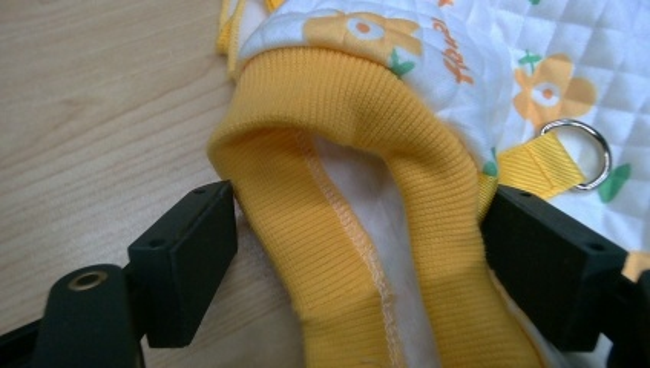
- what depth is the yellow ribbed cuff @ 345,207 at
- About 3.5 in.
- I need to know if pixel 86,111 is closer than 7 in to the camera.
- Yes
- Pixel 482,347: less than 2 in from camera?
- No
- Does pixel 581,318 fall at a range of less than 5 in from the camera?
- Yes
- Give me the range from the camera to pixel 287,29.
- Maybe 3.0 in.
